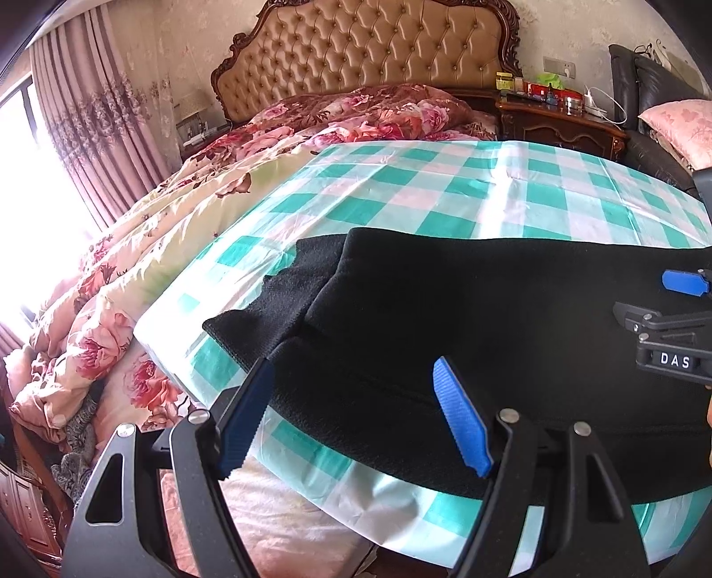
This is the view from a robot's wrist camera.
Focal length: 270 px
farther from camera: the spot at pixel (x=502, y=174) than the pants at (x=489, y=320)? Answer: Yes
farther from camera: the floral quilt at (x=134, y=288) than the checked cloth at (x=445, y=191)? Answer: Yes
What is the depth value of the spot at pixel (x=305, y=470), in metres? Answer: Approximately 0.15 m
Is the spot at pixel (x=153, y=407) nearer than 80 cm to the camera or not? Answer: Yes
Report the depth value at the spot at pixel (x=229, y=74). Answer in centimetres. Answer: Approximately 137 cm
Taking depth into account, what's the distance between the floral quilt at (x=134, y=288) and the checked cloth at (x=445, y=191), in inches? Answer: Approximately 24 in
